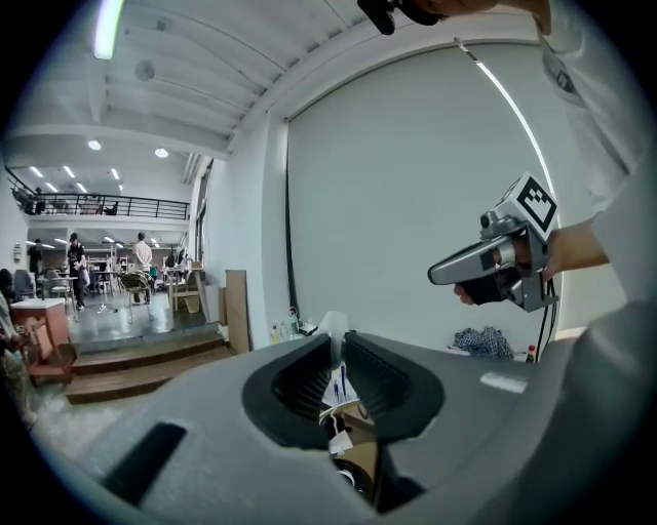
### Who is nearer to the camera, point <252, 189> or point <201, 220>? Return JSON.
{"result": "point <252, 189>"}

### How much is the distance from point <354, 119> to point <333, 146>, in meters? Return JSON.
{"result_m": 0.26}

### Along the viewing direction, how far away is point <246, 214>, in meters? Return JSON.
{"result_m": 1.30}

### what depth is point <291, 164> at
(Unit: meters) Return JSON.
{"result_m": 1.30}

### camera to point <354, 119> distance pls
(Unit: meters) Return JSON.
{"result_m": 0.91}

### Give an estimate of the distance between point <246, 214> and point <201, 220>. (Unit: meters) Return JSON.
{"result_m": 4.44}

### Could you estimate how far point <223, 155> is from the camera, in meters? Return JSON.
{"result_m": 1.69}

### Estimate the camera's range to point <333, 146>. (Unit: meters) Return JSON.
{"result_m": 1.03}

